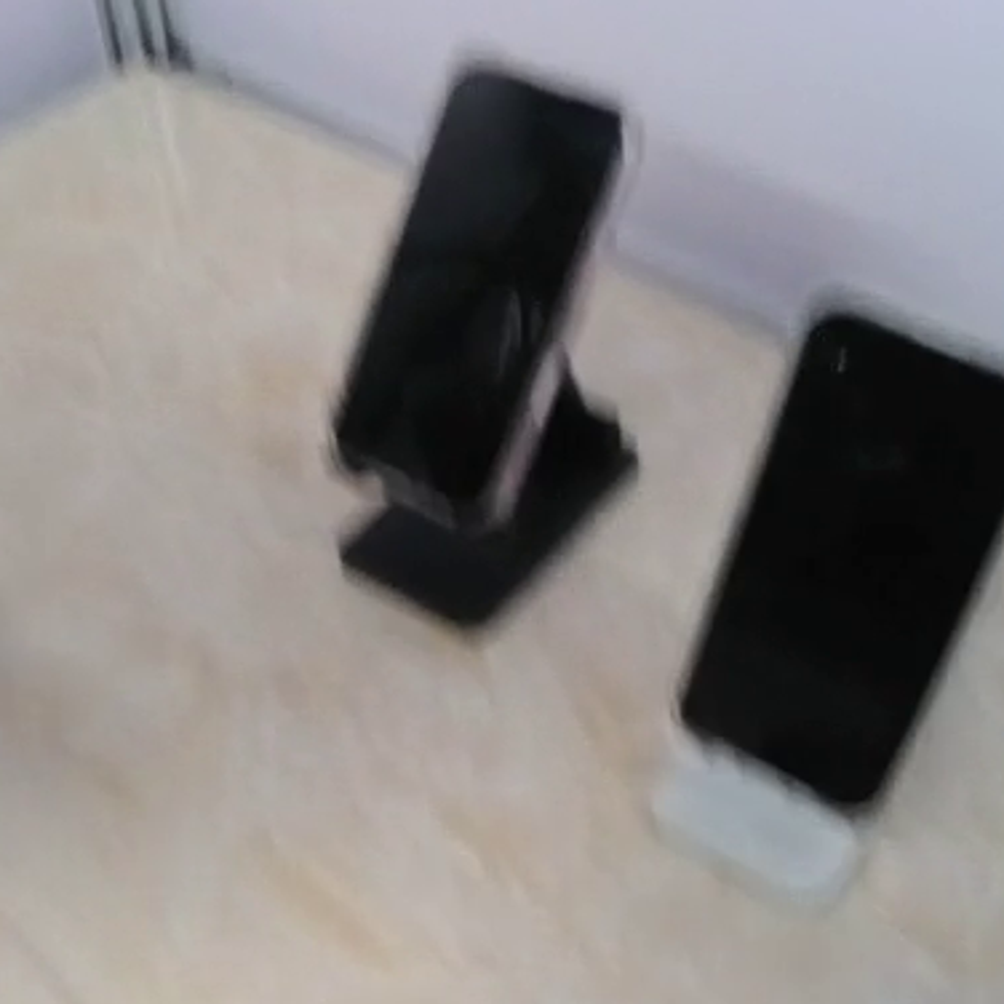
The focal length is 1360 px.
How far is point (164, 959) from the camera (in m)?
0.417
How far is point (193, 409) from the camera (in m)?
0.582
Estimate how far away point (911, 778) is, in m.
0.438
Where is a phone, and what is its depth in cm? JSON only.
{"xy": [903, 447], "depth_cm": 34.2}
